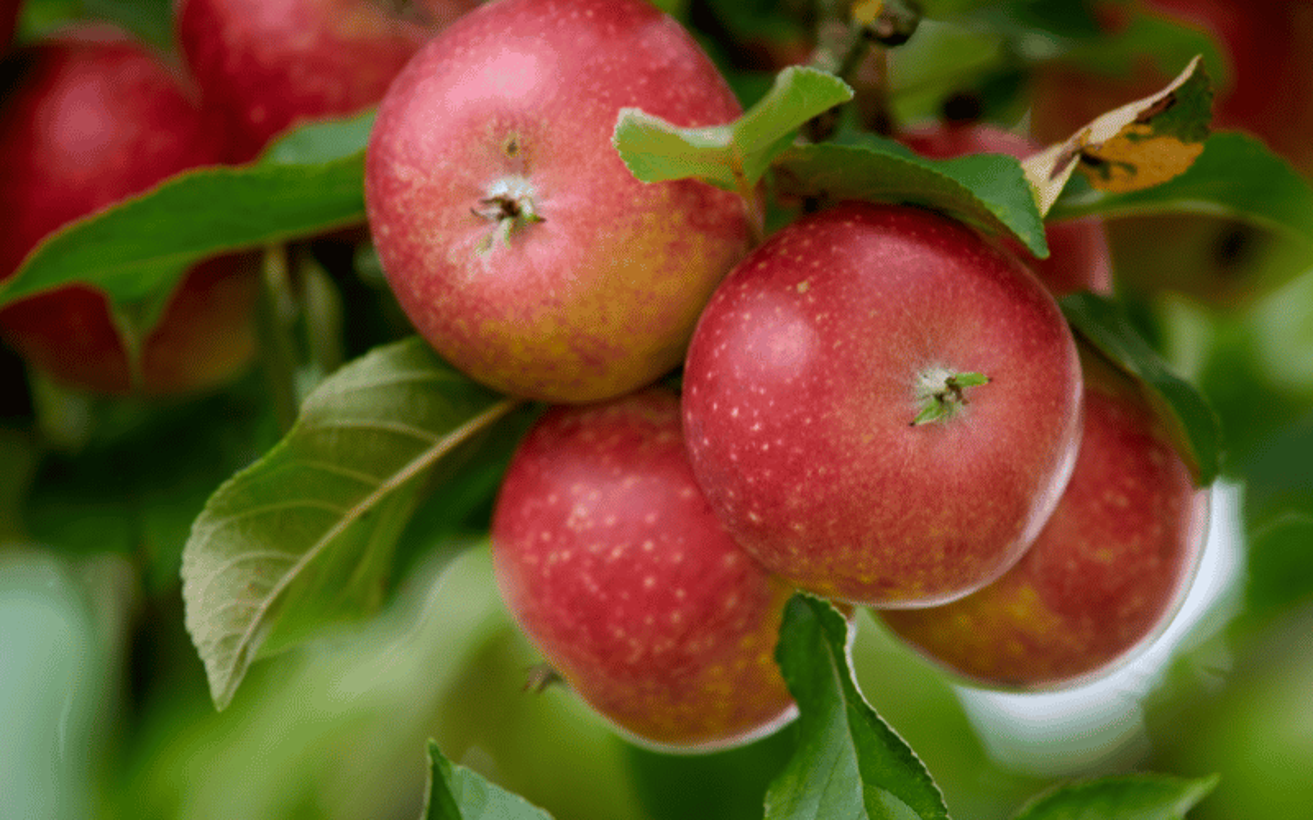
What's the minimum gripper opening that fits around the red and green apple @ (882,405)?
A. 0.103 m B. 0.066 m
B
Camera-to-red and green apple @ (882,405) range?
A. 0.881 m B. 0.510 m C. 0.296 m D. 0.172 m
C
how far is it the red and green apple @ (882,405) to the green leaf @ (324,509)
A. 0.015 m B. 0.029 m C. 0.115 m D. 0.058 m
C
